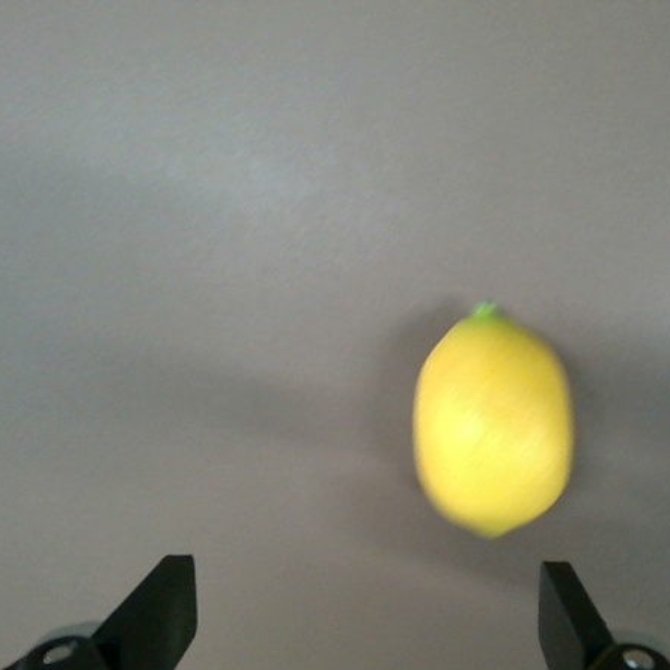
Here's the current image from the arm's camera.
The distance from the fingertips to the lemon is 8.6 centimetres.
